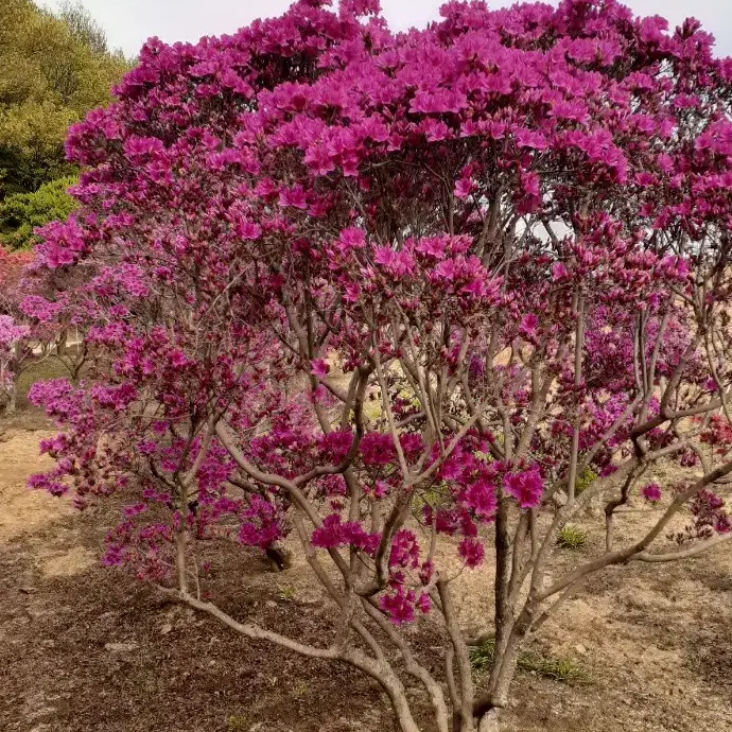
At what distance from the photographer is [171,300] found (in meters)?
7.06

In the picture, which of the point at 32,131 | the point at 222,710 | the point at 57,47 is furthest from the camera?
the point at 57,47

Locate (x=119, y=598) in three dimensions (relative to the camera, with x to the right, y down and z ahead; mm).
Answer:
(-3141, 2974, 9660)

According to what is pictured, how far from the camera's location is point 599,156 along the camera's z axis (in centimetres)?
456

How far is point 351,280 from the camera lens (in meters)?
4.60

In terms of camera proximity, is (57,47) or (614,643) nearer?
(614,643)

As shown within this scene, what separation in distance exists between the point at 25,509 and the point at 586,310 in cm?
1108

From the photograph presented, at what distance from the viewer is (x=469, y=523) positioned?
18.0 feet

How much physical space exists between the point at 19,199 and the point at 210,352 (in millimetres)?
29359

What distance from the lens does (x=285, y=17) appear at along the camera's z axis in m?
6.18

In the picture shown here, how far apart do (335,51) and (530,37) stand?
168 centimetres

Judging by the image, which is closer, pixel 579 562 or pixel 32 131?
pixel 579 562

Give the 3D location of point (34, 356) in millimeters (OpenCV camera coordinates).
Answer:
(-12489, -345, 28722)

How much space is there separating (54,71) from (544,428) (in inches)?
1512

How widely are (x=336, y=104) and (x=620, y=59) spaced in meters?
2.99

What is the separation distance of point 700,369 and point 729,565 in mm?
4531

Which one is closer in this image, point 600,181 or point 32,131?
point 600,181

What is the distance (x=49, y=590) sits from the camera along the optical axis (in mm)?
10008

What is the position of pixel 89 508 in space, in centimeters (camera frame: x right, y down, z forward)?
(-486, 251, 1335)

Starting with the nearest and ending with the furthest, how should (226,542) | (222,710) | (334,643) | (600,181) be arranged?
(600,181) < (334,643) < (222,710) < (226,542)

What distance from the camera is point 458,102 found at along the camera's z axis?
4357 millimetres

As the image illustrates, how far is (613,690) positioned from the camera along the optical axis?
7.13m

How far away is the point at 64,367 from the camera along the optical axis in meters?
27.7
